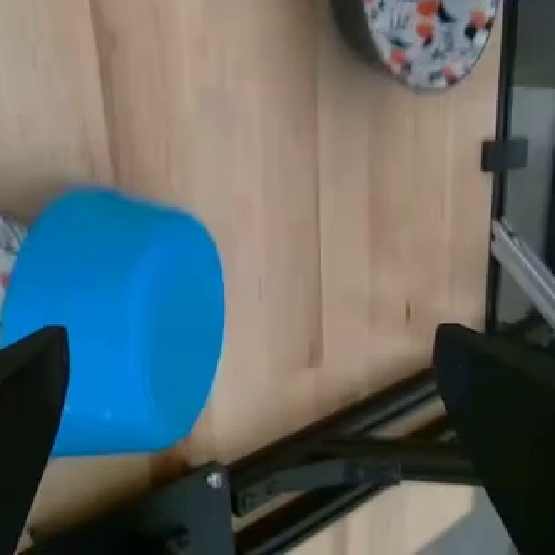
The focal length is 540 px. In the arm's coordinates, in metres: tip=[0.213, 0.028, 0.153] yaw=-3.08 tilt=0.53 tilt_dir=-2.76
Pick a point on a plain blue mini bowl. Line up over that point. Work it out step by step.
Plain blue mini bowl: pixel (116, 276)
Spot straight below the gripper: (115, 275)
Error right in the image ≈ 0.001 m
Error up in the image ≈ 0.000 m
Image right, in the arm's axes = (cos(yaw), sin(yaw)) = (cos(-3.08), sin(-3.08)) = (-0.998, -0.062)
Image up, in the arm's axes = (-sin(yaw), cos(yaw)) = (0.062, -0.998)
Move = error right * image right + error up * image up = 0.001 * (-0.998, -0.062) + 0.000 * (0.062, -0.998) = (-0.001, 0.000) m
Target = tip + move = (0.213, 0.028) + (-0.001, 0.000) = (0.212, 0.028) m
Length of the move = sqrt((-0.001)^2 + 0.000^2) = 0.001 m
Lined up to begin with (within 0.02 m)? 0.001 < 0.02, so yes
